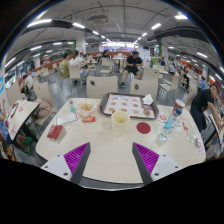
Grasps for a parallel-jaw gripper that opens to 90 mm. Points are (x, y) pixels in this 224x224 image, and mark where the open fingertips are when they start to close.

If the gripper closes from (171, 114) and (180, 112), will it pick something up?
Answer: Yes

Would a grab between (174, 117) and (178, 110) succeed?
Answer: Yes

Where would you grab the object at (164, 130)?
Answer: [[171, 109], [182, 118]]

